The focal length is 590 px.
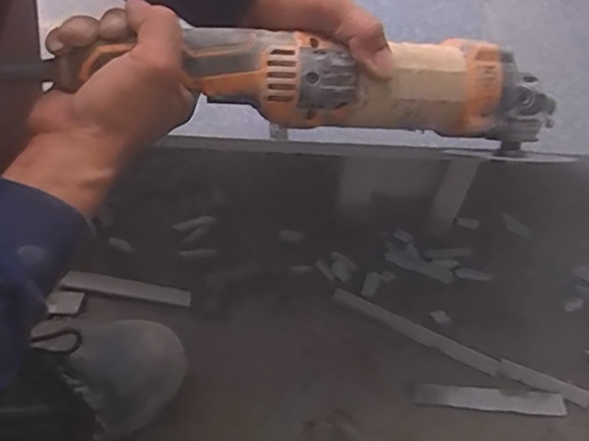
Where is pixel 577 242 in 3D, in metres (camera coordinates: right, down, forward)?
(0.337, 0.027, 0.703)

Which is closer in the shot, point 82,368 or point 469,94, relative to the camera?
point 469,94

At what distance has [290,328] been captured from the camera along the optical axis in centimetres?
63.9

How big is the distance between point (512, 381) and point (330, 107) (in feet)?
1.23

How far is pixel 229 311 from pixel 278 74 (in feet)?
1.10

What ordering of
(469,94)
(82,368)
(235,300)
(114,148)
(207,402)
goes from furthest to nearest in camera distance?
1. (235,300)
2. (207,402)
3. (82,368)
4. (469,94)
5. (114,148)

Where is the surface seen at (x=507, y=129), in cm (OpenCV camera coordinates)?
(16.9, -7.2, 46.7)

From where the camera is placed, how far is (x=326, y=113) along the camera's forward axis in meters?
0.41

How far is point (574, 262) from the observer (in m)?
0.70

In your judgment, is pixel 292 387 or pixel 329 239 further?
pixel 329 239

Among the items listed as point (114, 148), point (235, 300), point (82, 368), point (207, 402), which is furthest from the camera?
point (235, 300)

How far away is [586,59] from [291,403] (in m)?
0.46

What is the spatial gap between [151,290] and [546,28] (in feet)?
1.71

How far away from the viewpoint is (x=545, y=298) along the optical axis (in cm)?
67.0

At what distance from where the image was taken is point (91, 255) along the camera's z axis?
26.85 inches

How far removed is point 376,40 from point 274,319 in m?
0.35

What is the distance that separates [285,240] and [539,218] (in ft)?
1.03

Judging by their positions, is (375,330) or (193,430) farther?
(375,330)

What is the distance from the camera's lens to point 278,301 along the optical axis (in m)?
0.66

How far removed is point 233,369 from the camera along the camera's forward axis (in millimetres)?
611

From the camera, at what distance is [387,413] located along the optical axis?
0.59 meters

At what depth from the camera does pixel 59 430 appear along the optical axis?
505 millimetres

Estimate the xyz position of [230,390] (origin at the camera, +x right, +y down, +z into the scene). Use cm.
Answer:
(-6.6, 17.4, 59.7)
